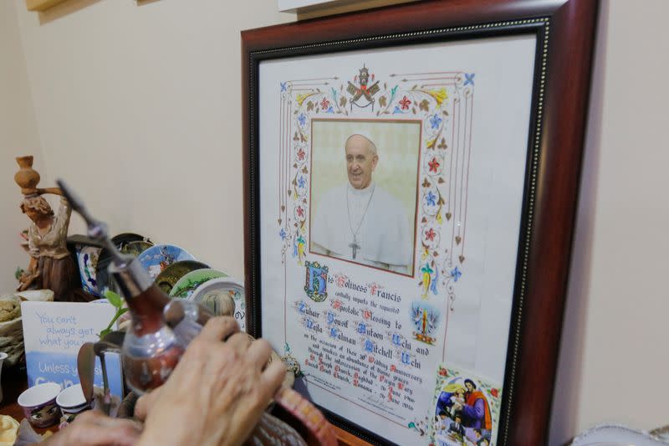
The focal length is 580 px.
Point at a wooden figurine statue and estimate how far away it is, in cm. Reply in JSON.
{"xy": [46, 237], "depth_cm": 88.3}
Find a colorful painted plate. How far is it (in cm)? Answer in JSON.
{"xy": [194, 282], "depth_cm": 73.1}
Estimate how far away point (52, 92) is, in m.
1.045
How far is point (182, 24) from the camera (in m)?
0.745
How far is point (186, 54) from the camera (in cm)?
75.3
